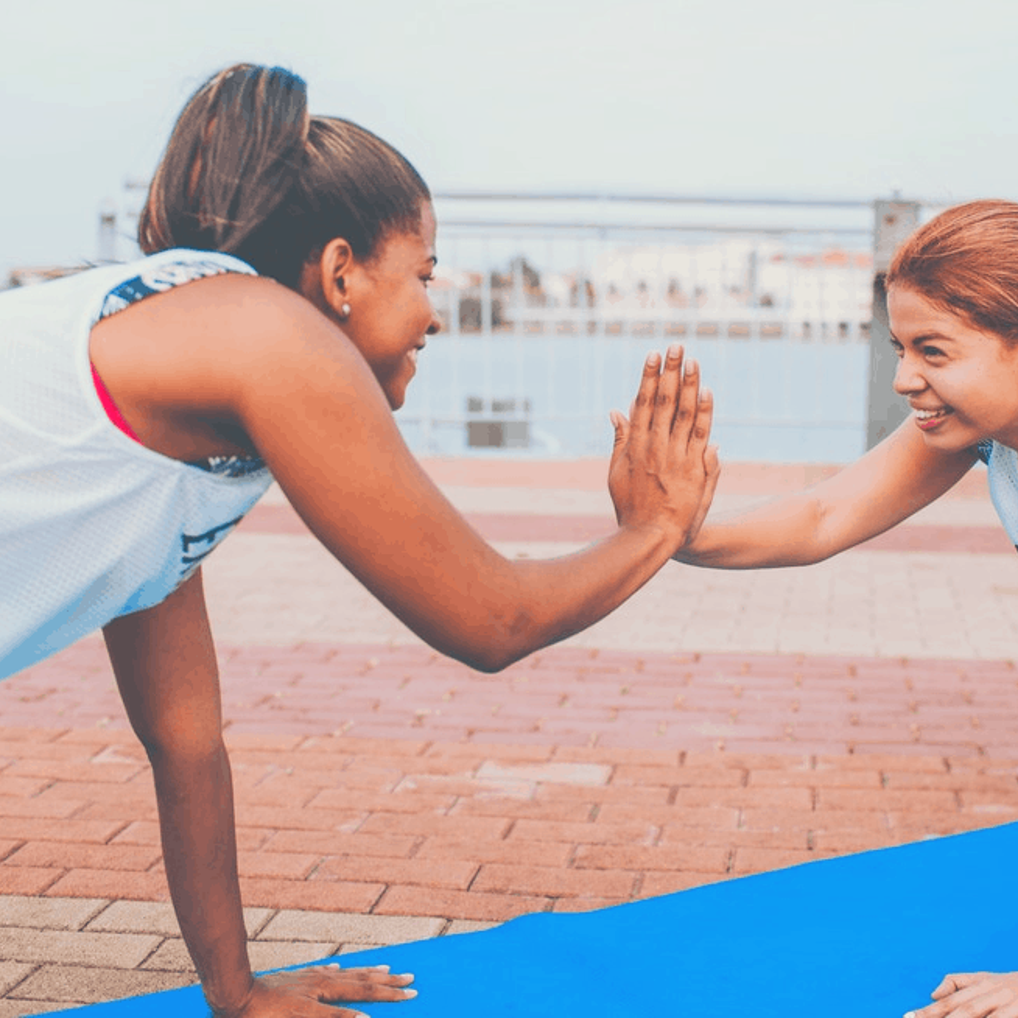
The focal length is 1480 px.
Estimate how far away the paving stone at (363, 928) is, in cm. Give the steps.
Opposite edges: (265, 926), (438, 934)
Real span ≈ 33.3 cm
Span in the image = √((438 − 265)² + (934 − 926)²) = 173 px
Depth = focal length × real span / span in the image = 1480 × 33.3 / 173 = 284.9 cm
